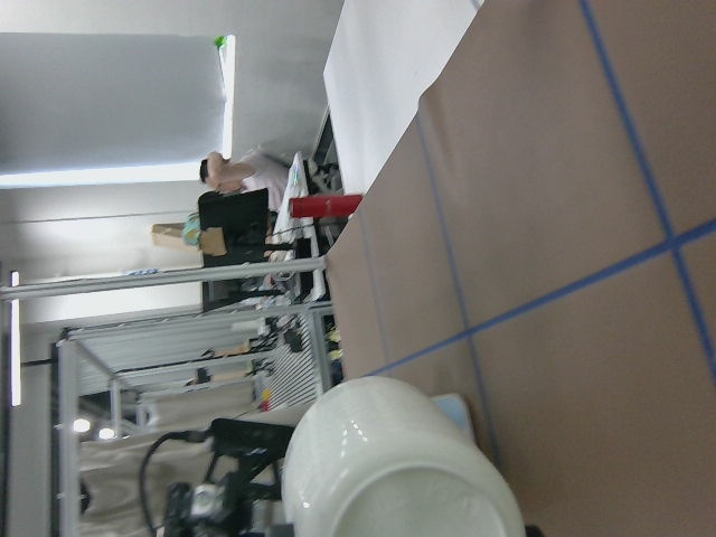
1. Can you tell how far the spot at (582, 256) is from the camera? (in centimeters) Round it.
57 centimeters.
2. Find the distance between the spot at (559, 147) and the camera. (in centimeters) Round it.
Looks like 59 centimeters.
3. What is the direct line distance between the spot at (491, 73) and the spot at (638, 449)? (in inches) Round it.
Straight line: 19 inches.
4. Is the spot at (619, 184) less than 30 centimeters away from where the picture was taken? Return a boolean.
False
